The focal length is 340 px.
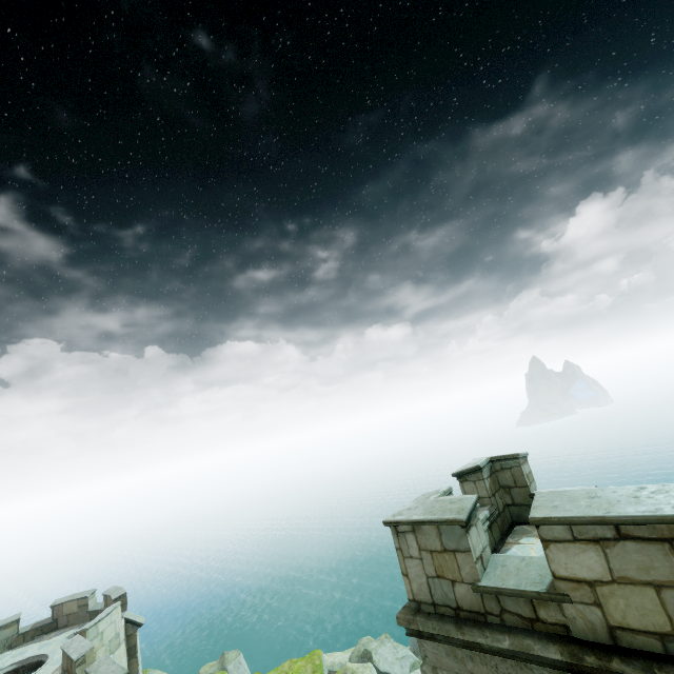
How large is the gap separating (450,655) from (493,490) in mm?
3202

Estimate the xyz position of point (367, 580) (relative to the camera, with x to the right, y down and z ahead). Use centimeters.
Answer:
(606, 4924, 6806)

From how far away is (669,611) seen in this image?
10.5 ft

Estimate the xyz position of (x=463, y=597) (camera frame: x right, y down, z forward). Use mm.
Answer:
(1684, 3459, 4473)

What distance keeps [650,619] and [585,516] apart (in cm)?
97

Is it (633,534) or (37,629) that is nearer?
(633,534)

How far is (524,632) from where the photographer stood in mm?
3934

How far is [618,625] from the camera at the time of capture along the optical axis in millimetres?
3438

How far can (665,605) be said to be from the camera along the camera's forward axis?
3.22 meters

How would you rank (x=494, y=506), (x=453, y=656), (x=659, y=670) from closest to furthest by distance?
(x=659, y=670)
(x=453, y=656)
(x=494, y=506)

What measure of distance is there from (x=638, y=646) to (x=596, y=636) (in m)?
0.34

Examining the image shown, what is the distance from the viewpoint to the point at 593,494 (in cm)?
393

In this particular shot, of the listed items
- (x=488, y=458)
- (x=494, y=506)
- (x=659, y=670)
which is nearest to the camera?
(x=659, y=670)

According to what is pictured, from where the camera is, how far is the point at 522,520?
7.00m

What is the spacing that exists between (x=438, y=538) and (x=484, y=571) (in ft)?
2.22

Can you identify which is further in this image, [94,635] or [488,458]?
[94,635]

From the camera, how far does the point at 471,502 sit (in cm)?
480

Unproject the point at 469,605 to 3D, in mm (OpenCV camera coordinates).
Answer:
(1734, 3517, 4422)

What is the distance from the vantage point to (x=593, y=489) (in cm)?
402

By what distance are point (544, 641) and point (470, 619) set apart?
36.3 inches

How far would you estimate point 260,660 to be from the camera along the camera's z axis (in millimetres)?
50656

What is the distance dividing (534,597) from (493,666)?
117 cm
